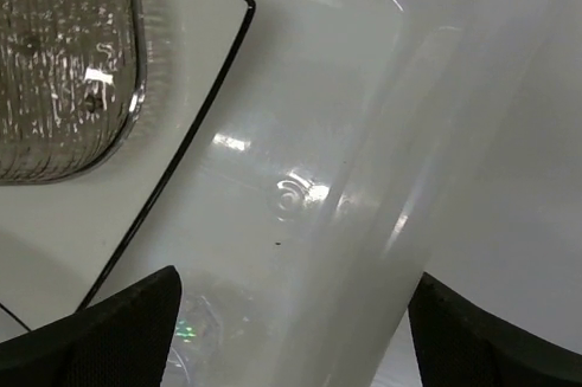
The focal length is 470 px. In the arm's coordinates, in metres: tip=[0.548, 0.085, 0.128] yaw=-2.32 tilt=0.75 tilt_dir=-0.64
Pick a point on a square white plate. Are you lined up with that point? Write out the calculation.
Square white plate: pixel (37, 246)
Going straight down, the gripper lands at: (320, 232)
Gap right in the image: about -0.159 m
Gap up in the image: about -0.010 m
Image right, in the arm's axes = (cos(yaw), sin(yaw)) = (cos(-2.32), sin(-2.32)) = (-0.681, -0.732)
Image up, in the arm's axes = (-sin(yaw), cos(yaw)) = (0.732, -0.681)
Move = gap right * image right + gap up * image up = -0.159 * (-0.681, -0.732) + (-0.010) * (0.732, -0.681) = (0.101, 0.123) m
Target = tip + move = (0.548, 0.085) + (0.101, 0.123) = (0.649, 0.208) m
Distance to move = sqrt(0.101^2 + 0.123^2) = 0.159 m
Lined up (within 0.02 m)? 0.159 >= 0.02, so no
